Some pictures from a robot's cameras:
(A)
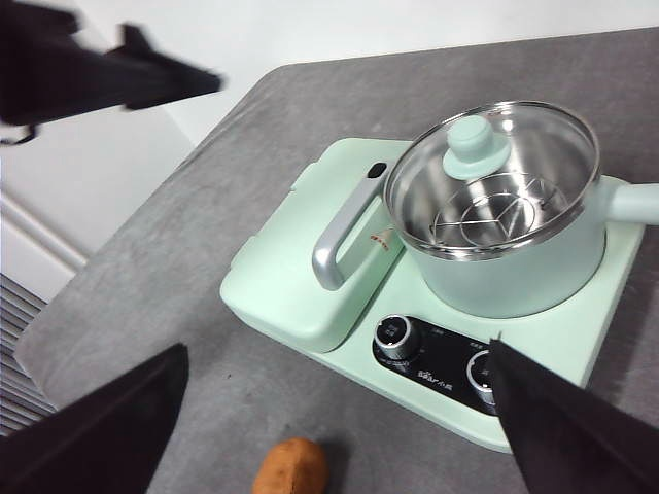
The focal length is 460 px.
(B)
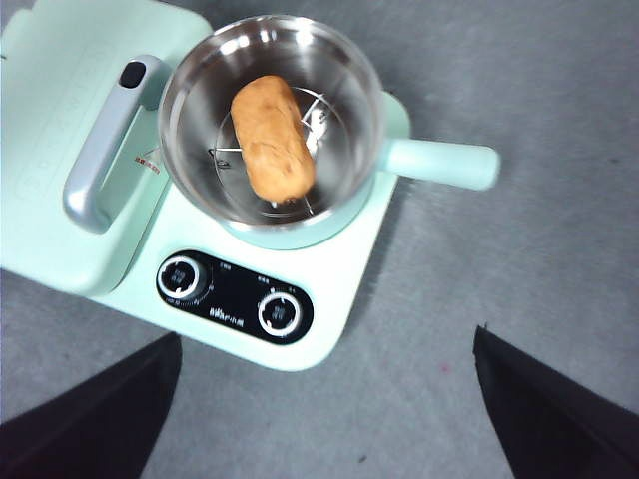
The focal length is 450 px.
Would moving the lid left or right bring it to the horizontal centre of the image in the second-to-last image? left
